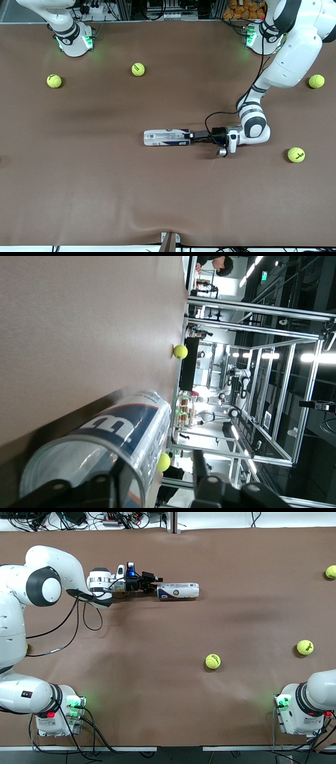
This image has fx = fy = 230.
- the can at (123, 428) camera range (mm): 170
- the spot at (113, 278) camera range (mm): 237
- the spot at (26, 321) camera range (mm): 126
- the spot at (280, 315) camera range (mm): 1327
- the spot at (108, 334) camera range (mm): 245
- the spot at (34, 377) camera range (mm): 139
